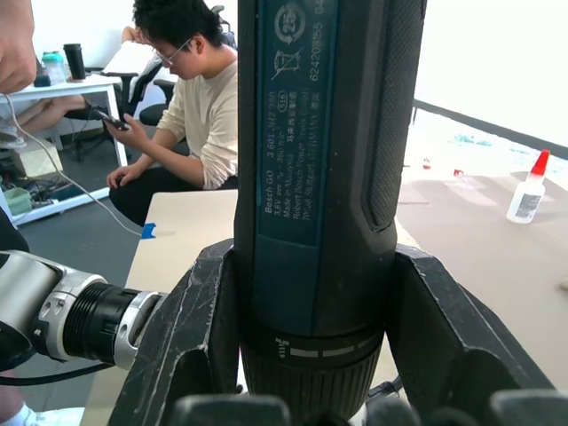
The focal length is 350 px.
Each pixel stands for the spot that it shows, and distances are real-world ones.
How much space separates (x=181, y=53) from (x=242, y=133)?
1013mm

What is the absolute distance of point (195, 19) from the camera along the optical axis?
3.032 ft

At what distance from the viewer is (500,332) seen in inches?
2.37

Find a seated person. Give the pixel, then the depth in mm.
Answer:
(200, 116), 1171 mm

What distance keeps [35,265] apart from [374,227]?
0.307 m

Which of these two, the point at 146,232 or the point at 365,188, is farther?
the point at 146,232

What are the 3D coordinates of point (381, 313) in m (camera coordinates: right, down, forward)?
(0.022, 0.025, 0.083)

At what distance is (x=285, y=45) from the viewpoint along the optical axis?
0.060 meters

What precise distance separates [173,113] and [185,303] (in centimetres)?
131.3

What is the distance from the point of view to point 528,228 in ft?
1.863

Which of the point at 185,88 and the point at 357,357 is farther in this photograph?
the point at 185,88

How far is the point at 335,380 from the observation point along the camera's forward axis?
8.0cm

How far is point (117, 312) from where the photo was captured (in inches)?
10.31

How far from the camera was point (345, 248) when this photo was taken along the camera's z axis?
2.70 inches

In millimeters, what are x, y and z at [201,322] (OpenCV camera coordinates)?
(-15, 20, 60)

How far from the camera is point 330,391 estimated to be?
0.269 ft

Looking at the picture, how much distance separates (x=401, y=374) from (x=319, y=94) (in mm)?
63

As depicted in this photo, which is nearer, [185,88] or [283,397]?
[283,397]
